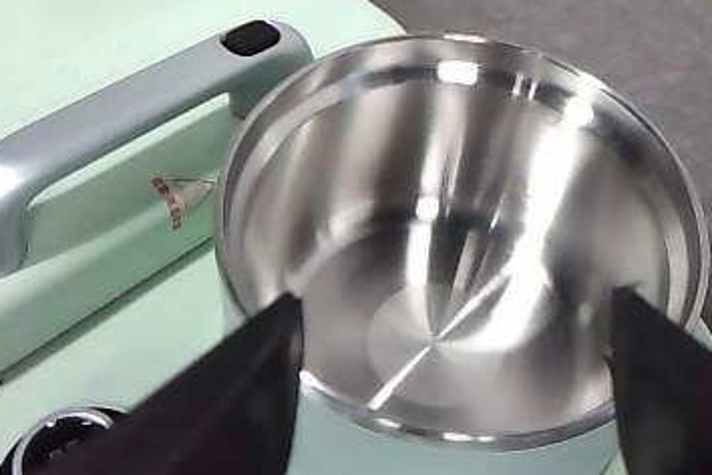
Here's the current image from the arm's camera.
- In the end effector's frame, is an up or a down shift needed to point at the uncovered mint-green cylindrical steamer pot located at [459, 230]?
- Down.
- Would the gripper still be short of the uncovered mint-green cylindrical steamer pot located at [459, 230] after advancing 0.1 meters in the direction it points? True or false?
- True.
